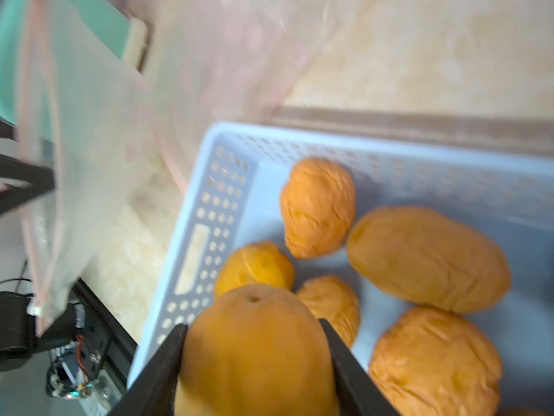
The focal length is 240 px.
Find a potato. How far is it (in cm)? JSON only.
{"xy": [427, 259], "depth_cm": 15.0}
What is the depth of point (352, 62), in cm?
25.5
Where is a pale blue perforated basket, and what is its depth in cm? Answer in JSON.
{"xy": [532, 201], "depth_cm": 14.1}
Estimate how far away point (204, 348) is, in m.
0.074
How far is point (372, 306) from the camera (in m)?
0.202
